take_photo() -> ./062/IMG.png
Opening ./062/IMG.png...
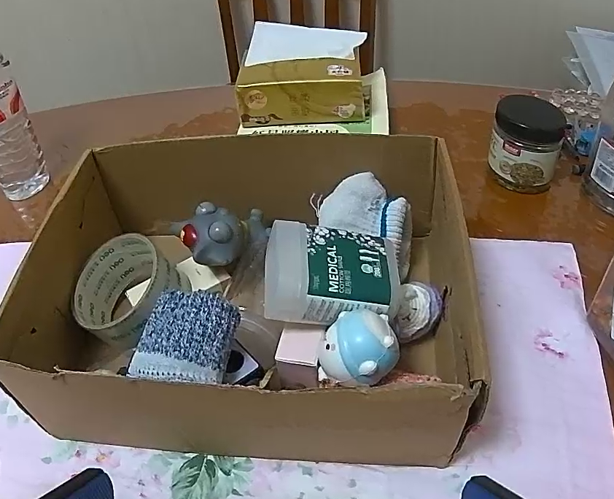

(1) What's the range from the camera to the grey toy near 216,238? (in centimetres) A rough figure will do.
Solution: 40
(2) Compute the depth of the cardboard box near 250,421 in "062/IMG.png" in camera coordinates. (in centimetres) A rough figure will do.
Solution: 28
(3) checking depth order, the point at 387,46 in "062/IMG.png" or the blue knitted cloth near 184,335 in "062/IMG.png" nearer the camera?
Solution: blue knitted cloth near 184,335 in "062/IMG.png"
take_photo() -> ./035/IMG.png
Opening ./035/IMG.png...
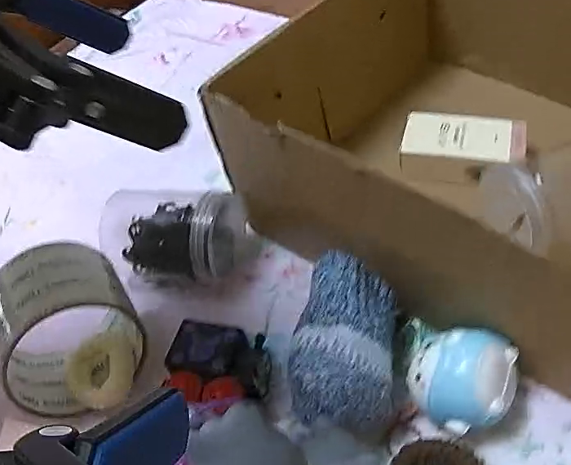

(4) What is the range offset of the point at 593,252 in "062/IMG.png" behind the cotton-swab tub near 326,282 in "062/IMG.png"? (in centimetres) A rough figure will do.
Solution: 12
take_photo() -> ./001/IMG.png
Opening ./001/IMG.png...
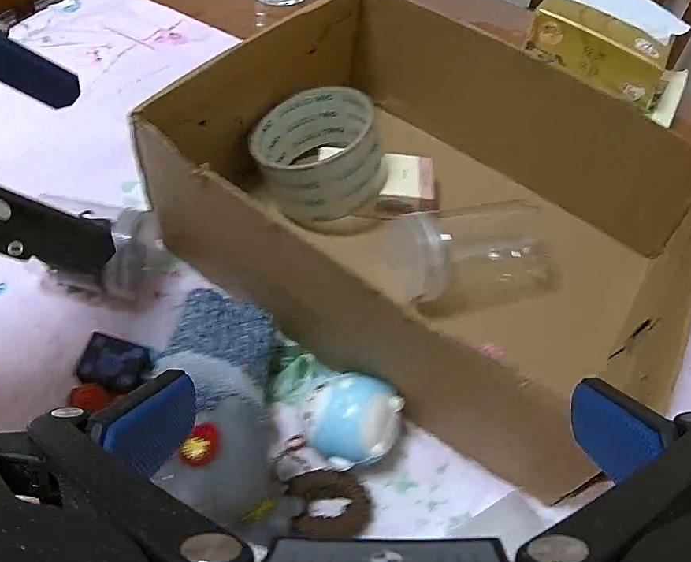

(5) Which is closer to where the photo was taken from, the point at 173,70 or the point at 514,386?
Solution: point at 514,386
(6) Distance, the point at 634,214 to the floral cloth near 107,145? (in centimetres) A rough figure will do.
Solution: 39
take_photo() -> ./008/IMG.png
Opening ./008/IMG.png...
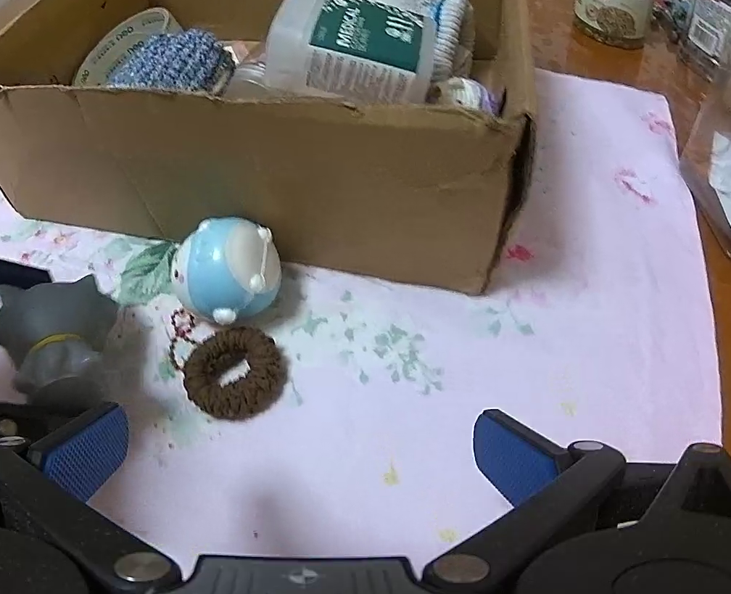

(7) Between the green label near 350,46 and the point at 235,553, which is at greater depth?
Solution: green label near 350,46
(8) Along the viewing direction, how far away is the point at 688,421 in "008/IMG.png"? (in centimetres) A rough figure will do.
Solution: 21
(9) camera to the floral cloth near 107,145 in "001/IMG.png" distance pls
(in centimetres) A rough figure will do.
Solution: 41
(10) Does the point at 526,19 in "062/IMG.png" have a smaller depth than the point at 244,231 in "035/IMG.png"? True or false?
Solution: false
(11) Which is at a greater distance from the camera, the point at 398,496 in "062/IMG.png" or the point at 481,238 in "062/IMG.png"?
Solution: point at 481,238 in "062/IMG.png"
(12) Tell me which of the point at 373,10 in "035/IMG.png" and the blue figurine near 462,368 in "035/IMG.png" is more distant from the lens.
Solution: point at 373,10 in "035/IMG.png"
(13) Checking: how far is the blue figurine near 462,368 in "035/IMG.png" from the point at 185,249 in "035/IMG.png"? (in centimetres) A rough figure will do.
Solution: 16
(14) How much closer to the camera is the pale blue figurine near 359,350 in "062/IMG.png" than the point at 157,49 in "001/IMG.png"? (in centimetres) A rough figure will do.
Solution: 18
